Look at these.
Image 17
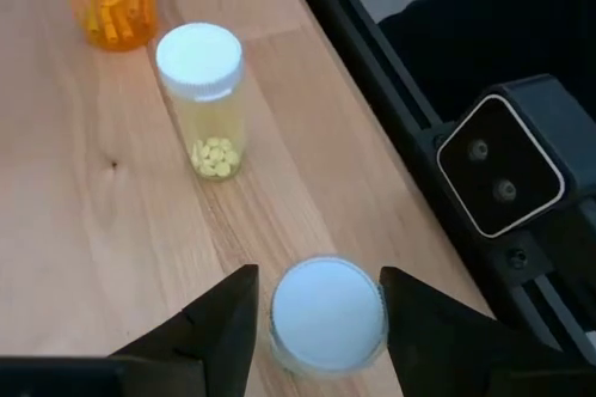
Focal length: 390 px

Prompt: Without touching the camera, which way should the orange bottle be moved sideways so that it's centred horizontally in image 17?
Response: Right.

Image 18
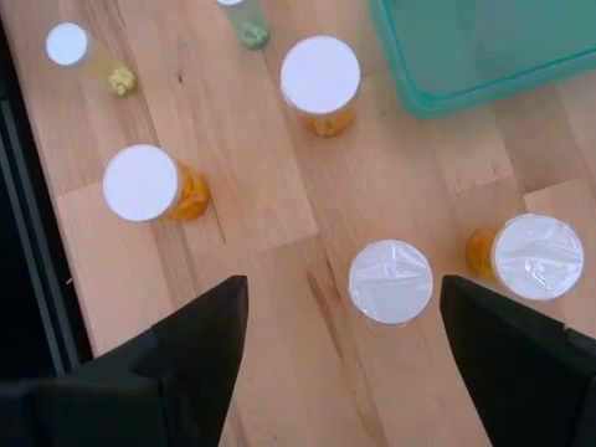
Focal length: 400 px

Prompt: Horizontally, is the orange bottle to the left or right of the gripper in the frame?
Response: Right.

